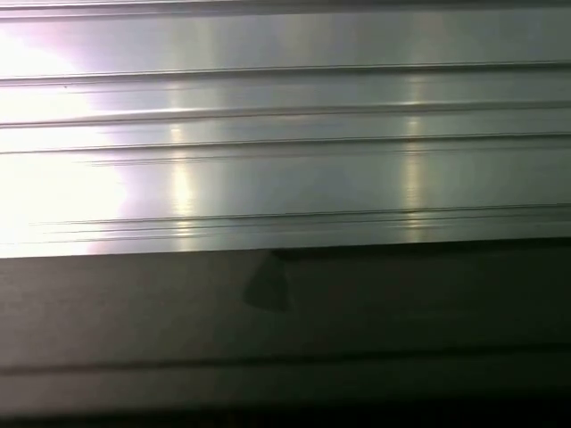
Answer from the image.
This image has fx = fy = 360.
estimated depth of point 91,117 ... 197 millimeters
point 376,144 camera distance ... 215 millimeters
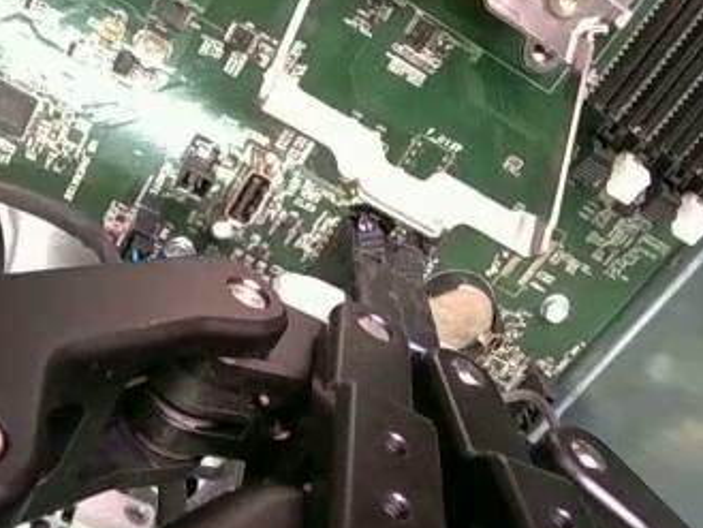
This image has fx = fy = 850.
estimated depth of point 201,122 ... 201 millimeters
point 174,311 camera distance ... 103 millimeters
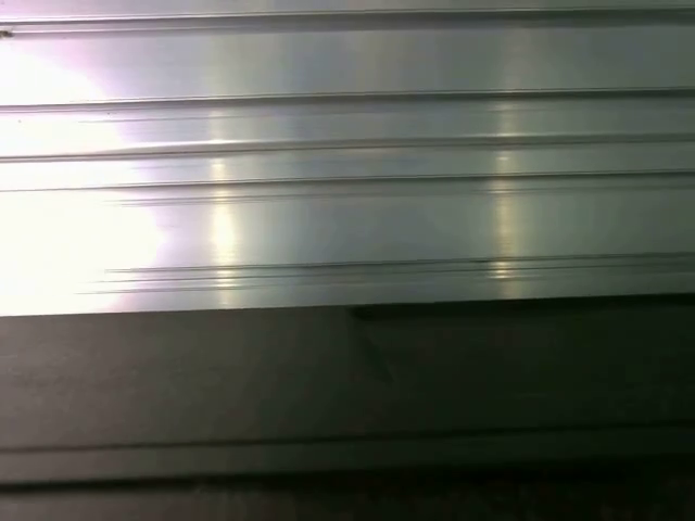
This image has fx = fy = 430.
estimated depth of point 483,246 ... 250 millimeters
point 552,168 camera distance ... 234 millimeters
